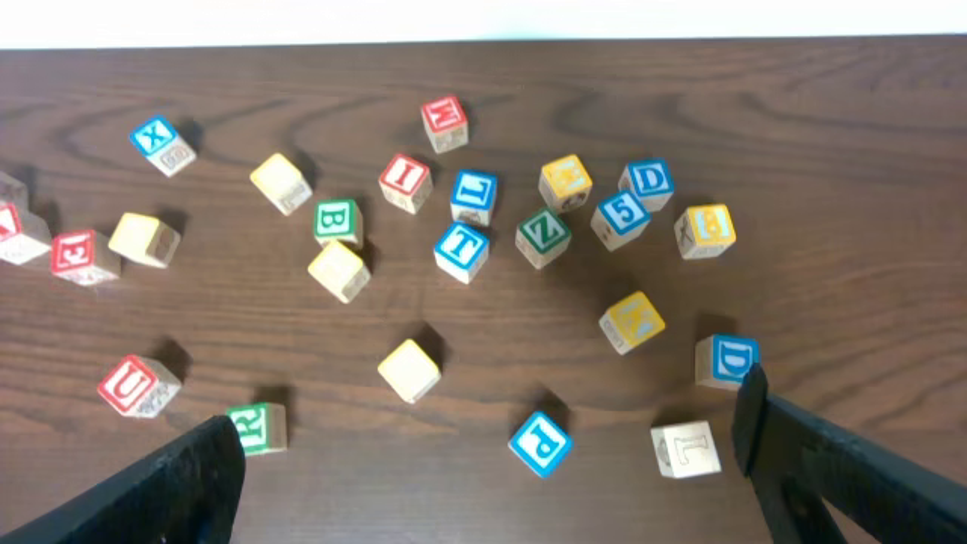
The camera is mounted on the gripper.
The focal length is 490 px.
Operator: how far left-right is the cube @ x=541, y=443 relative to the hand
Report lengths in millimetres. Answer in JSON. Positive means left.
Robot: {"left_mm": -39}
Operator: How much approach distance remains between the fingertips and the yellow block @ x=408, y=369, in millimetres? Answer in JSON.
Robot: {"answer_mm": 199}
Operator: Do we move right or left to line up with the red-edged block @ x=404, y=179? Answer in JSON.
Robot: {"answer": "left"}
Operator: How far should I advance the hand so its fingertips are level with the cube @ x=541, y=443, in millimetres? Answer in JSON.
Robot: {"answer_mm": 165}
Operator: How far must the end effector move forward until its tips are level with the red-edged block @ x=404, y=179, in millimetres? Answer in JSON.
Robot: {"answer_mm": 300}
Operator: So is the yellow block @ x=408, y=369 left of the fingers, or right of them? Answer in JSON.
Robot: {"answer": "left"}
